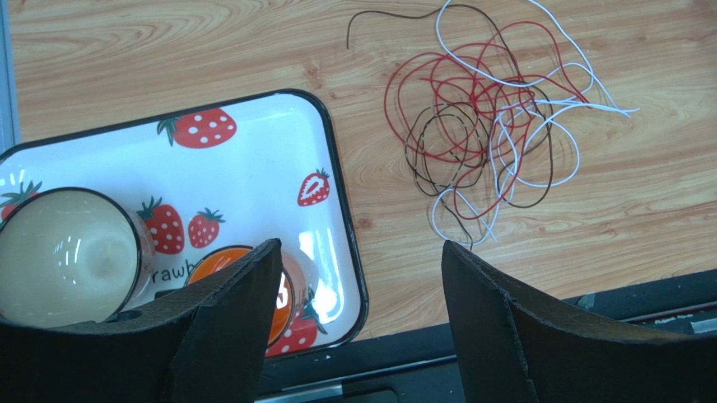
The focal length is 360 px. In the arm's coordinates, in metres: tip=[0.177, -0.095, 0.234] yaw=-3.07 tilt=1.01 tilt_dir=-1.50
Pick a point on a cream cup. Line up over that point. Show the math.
Cream cup: at (72, 256)
Spot straight below the gripper: (363, 252)
Gap right in the picture ≈ -0.282 m
Gap up in the picture ≈ -0.008 m
Picture right, in the arm's axes = (cos(yaw), sin(yaw)) = (cos(-3.07), sin(-3.07)) = (-0.997, -0.072)
Picture up, in the arm's axes = (-sin(yaw), cos(yaw)) = (0.072, -0.997)
Move = gap right × picture right + gap up × picture up = -0.282 × (-0.997, -0.072) + (-0.008) × (0.072, -0.997) = (0.281, 0.028) m
Goal = tip + move = (0.177, -0.095) + (0.281, 0.028) = (0.458, -0.067) m
Distance to move = √(0.281² + 0.028²) = 0.282 m
Lined up to begin with (within 0.02 m)? 0.282 ≥ 0.02, so no
